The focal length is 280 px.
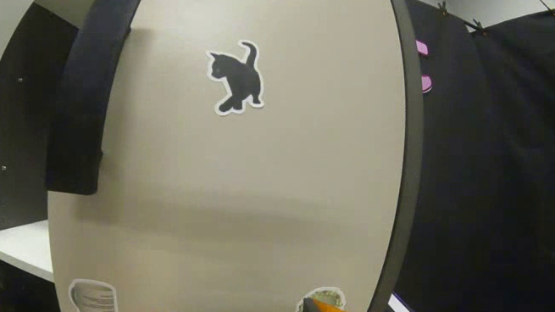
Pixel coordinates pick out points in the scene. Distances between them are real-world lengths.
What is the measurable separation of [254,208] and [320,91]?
101 mm

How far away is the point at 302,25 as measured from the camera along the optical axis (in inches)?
7.30

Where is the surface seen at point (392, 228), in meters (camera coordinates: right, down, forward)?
(0.095, 0.061, 0.196)

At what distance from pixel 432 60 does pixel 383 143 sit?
91.4 centimetres

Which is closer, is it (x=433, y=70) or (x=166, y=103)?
(x=166, y=103)

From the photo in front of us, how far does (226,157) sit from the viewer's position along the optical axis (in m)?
0.167

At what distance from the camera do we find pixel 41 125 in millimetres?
343

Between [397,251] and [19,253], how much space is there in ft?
1.340

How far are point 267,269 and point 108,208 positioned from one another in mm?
118

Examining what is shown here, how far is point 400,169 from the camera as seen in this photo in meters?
0.196

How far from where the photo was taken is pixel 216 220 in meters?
0.163

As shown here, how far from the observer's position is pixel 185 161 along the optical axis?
16.1cm

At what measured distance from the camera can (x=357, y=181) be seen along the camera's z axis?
7.35 inches

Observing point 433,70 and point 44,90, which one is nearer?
point 44,90

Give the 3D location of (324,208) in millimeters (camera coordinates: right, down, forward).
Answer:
(33, 39, 180)

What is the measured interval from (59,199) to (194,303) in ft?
0.422

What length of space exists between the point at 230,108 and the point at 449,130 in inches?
35.11

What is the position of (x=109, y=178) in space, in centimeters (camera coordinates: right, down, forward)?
(-10.7, 1.3, 14.9)

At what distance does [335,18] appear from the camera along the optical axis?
0.193 m

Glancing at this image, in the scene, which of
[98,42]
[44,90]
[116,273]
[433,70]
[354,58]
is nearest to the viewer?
[98,42]

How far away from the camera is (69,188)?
11.2cm

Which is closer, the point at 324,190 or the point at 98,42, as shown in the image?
the point at 98,42

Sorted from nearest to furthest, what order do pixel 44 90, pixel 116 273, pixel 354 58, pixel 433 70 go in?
pixel 116 273 → pixel 354 58 → pixel 44 90 → pixel 433 70
